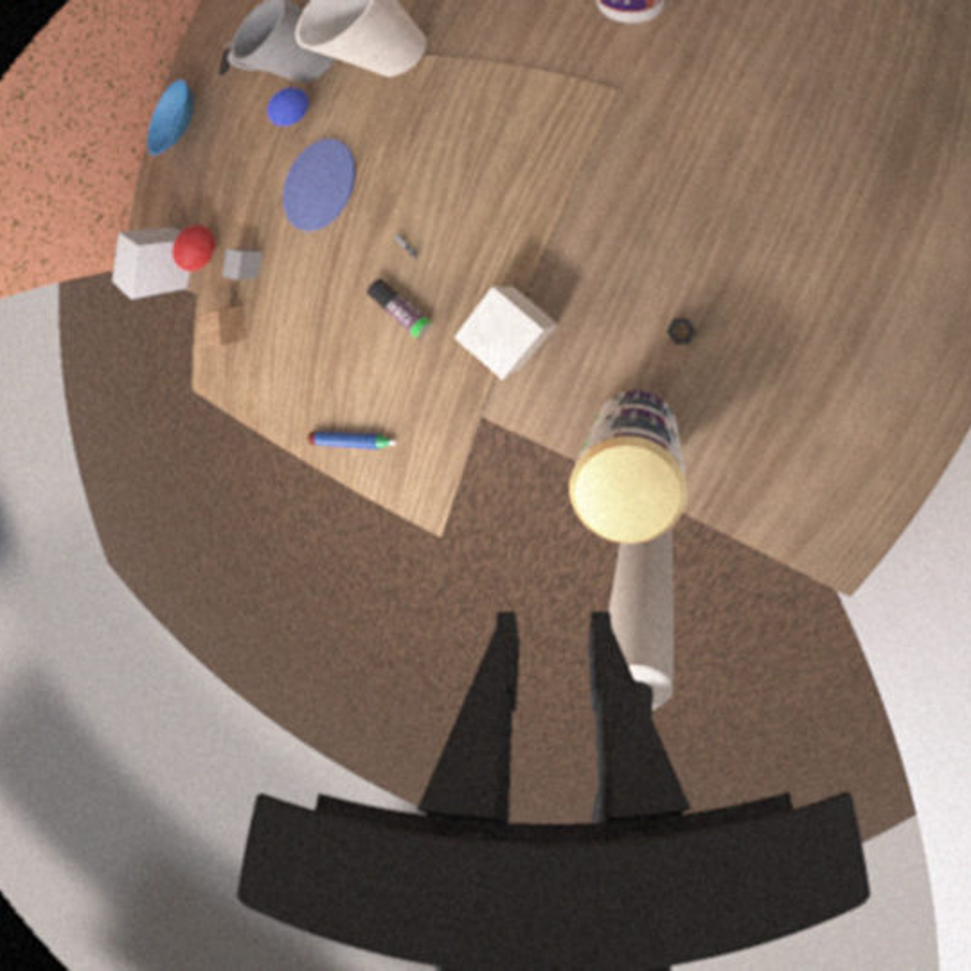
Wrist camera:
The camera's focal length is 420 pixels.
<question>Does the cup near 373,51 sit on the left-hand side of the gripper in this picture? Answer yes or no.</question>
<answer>Yes.</answer>
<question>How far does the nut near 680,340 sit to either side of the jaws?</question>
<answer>Right 3.7 inches.</answer>
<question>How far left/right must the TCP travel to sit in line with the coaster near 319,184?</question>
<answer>Left 8.7 inches.</answer>
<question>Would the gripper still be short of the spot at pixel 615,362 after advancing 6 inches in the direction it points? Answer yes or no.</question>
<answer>Yes.</answer>
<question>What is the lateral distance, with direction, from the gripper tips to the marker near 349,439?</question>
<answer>Left 7.8 inches.</answer>
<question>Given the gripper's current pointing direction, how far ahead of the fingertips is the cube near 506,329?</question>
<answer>8.2 inches.</answer>
